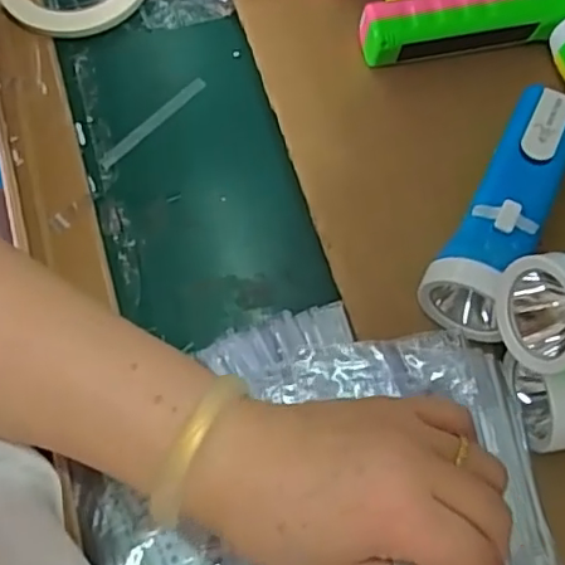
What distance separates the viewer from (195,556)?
370 mm

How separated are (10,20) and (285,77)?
0.204 metres

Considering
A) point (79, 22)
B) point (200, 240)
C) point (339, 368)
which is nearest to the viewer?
point (339, 368)

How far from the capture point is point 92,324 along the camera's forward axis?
311 millimetres

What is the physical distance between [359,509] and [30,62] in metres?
0.393

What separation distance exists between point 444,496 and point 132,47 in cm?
38.1

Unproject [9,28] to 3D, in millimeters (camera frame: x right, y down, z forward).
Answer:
(-193, -180, 507)

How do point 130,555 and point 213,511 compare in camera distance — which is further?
point 130,555

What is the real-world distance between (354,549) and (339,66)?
309mm

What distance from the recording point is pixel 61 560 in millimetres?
321

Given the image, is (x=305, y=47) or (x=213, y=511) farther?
(x=305, y=47)

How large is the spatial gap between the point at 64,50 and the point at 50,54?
10 millimetres

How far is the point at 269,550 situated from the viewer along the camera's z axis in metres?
0.278

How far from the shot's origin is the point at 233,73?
48.9cm

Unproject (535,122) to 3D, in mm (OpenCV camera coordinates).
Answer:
(148, -94, 407)

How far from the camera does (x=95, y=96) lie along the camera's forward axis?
19.77 inches

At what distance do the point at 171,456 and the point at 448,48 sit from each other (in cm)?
31.7

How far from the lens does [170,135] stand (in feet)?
1.586

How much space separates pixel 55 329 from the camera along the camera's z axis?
0.995ft

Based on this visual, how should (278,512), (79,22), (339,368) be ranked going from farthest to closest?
(79,22), (339,368), (278,512)

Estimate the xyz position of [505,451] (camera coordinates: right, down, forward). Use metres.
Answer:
(0.104, 0.078, 0.336)

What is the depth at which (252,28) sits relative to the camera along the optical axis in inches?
19.30

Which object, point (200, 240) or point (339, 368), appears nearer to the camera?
point (339, 368)
